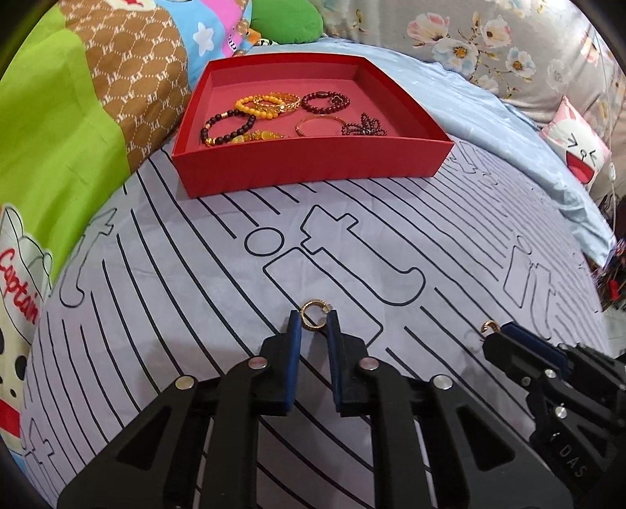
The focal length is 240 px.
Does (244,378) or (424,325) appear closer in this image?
(244,378)

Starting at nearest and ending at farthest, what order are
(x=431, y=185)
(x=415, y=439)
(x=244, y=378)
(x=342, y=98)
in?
1. (x=415, y=439)
2. (x=244, y=378)
3. (x=431, y=185)
4. (x=342, y=98)

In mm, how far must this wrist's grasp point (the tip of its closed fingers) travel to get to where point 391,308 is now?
49

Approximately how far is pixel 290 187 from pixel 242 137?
0.274 ft

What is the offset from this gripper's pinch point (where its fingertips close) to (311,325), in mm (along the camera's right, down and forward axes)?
(0, 3, -5)

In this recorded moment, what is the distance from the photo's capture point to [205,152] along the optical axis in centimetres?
14.3

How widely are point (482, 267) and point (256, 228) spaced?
180mm

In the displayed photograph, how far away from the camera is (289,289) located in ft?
0.46

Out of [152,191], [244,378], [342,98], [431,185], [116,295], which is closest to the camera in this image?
[244,378]

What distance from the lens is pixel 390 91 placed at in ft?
0.82

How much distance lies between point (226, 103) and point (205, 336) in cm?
28.4

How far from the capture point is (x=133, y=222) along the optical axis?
0.499 ft

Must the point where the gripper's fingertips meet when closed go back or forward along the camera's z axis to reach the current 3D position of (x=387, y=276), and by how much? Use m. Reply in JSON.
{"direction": "forward", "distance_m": 0.020}

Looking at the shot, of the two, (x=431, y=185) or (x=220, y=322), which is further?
(x=431, y=185)

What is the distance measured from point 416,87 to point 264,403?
1.862ft

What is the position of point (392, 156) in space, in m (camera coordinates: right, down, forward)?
(0.068, -0.084, 0.187)

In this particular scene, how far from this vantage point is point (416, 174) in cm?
21.5

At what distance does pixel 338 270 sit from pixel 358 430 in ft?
0.31

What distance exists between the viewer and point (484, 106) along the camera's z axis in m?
0.53

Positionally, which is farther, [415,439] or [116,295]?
[116,295]

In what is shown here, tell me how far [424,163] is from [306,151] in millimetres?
117

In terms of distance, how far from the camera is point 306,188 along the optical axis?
0.19 meters

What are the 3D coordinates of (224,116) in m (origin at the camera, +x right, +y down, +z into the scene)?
(-0.102, -0.161, 0.234)

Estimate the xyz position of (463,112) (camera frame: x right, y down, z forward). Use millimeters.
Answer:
(307, -291, 356)

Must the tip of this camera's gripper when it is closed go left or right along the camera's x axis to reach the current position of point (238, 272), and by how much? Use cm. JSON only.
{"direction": "left", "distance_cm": 4.5}

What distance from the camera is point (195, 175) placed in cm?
15.7

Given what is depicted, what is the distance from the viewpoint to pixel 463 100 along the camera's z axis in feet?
1.45
